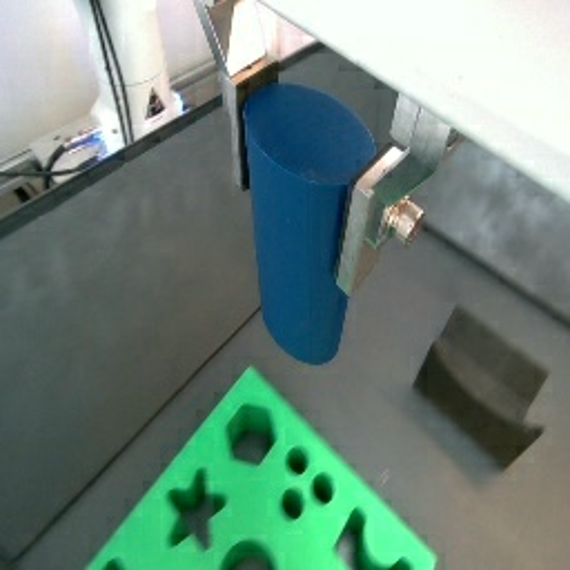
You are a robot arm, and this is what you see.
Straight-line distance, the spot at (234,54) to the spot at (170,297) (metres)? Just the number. 0.33
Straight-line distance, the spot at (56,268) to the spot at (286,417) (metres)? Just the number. 0.27
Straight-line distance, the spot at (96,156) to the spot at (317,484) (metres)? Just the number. 0.56
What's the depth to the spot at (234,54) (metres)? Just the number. 0.13
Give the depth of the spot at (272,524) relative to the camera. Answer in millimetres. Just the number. 320
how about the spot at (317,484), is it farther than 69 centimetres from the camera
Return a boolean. false
